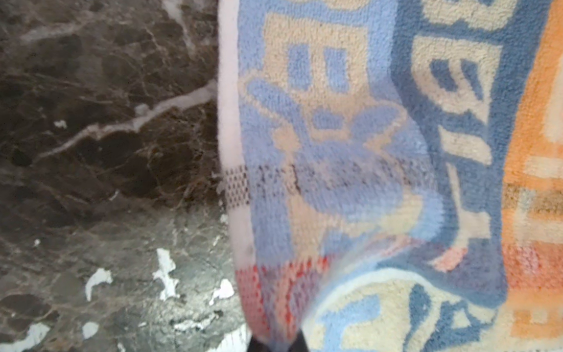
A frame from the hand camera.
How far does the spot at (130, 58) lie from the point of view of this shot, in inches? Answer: Roughly 4.5 inches from the viewpoint.
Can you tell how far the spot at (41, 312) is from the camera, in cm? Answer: Estimated at 12.8 centimetres.
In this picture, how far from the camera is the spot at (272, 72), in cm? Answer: 11.2 centimetres from the camera.
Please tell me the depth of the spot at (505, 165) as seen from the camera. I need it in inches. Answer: Maybe 5.7 inches.
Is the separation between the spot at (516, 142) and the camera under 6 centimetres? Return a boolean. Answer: False
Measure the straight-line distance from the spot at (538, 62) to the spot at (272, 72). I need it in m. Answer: About 0.109 metres, straight-line.
